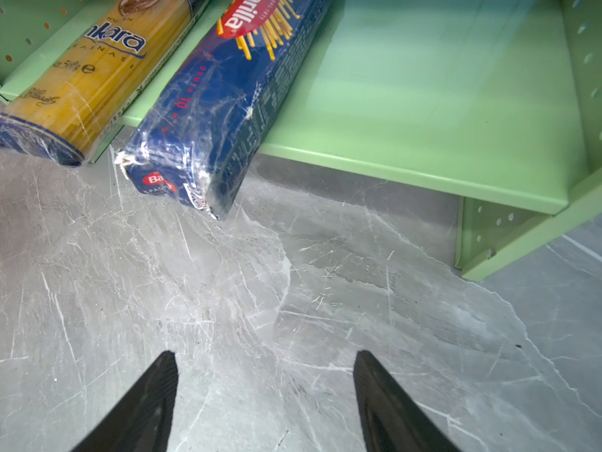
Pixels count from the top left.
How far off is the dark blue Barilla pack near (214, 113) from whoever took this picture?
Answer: 12.4 cm
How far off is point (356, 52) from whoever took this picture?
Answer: 20.8 cm
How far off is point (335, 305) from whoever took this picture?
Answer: 25.0 cm
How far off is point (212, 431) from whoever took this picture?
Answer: 20.9 cm
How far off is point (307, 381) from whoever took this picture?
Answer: 22.4 cm
